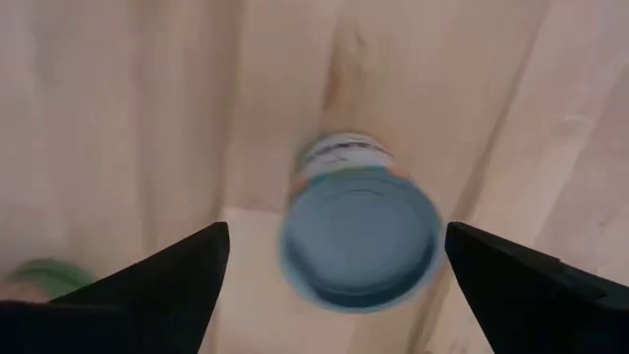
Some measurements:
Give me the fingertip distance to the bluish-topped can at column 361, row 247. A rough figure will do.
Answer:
About 2 cm.
